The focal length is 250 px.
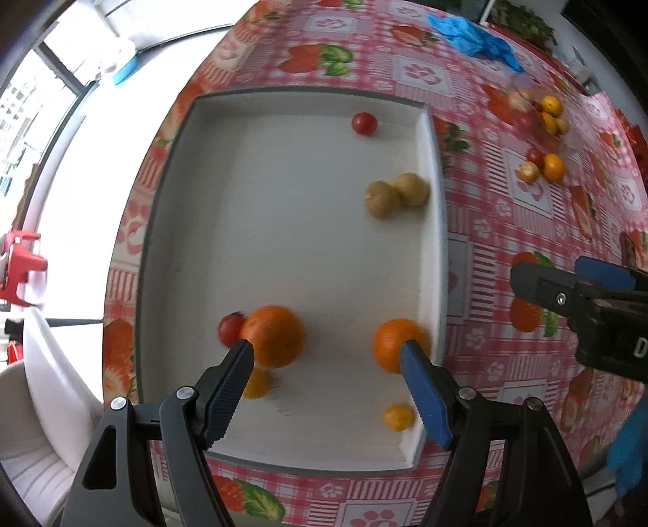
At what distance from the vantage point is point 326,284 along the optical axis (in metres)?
0.181

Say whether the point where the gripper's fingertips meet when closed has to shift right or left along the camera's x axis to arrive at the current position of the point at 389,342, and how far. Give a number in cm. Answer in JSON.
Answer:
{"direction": "right", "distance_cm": 4.0}

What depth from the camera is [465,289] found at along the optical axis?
0.184 m

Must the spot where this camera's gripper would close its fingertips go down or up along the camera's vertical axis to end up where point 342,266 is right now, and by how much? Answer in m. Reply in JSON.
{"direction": "up", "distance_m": 0.043}

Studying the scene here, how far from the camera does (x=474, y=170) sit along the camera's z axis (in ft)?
0.652

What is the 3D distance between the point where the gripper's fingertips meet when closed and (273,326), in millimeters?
33

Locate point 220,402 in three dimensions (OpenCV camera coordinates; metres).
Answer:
(-0.036, 0.042, 0.072)

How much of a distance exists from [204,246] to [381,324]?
0.151 m

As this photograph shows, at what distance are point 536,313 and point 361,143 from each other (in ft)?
0.767

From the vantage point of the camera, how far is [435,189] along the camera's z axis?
16.5 cm

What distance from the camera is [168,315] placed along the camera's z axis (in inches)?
6.94

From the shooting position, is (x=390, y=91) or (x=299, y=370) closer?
(x=299, y=370)

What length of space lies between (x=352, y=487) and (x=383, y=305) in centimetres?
16.8

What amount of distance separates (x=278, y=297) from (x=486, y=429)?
0.155m

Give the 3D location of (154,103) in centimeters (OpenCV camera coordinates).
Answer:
(-22.8, -22.8, 21.0)

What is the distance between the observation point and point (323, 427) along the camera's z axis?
168 mm

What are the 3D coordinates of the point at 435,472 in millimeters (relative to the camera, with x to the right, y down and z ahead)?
(102, 181, 163)

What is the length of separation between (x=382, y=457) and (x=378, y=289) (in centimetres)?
13.3

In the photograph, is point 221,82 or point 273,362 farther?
point 221,82

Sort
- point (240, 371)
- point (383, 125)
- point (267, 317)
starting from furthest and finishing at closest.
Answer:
1. point (383, 125)
2. point (267, 317)
3. point (240, 371)

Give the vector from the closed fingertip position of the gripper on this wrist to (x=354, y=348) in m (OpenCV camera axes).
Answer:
(0.020, 0.017, 0.046)

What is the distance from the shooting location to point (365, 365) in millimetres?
175

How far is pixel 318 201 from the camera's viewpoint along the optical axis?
18.9 cm

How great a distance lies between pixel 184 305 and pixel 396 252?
0.570ft

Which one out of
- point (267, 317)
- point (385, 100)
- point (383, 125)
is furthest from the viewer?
point (383, 125)

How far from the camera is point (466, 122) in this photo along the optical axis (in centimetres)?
20.6
